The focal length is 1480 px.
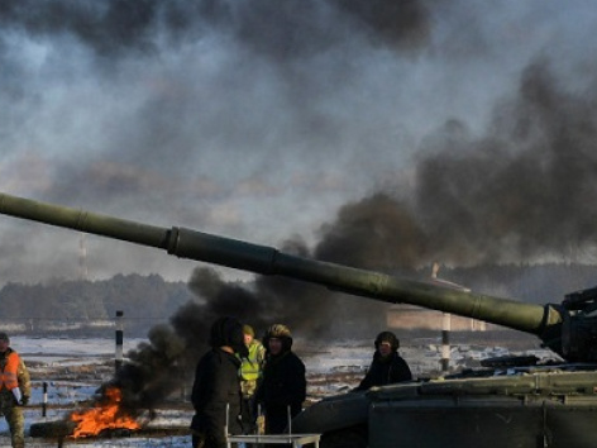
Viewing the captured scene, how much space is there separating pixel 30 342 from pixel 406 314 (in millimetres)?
18470

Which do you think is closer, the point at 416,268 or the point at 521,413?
the point at 521,413

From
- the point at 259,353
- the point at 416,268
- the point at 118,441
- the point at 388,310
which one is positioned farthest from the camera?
the point at 388,310

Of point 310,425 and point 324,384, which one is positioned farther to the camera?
point 324,384

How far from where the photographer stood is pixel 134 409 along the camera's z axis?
78.9 ft

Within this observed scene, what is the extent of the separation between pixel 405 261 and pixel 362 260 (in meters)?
1.01

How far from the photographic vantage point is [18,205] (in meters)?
14.6

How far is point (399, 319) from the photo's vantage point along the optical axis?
2452 inches

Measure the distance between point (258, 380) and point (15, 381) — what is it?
11.9 feet

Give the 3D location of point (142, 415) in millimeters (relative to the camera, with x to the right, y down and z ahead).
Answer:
(-2647, 3251, 25095)

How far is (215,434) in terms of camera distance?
37.0ft

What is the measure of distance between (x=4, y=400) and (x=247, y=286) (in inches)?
361

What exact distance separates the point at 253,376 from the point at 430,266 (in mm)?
14009

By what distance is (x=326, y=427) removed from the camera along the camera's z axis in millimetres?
12407

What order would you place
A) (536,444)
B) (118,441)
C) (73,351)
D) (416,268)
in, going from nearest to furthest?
(536,444)
(118,441)
(416,268)
(73,351)

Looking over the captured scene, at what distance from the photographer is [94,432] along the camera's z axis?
22204 mm

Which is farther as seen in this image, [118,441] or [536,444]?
[118,441]

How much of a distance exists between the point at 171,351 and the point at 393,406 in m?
12.9

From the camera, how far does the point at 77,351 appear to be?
192 feet

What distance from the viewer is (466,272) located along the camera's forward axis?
33564 mm

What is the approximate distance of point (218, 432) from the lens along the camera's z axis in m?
11.2

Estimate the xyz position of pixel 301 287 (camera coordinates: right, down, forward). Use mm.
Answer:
(59, 1155, 26722)

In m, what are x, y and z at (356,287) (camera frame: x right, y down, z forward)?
(0.57, 0.63, 14.51)
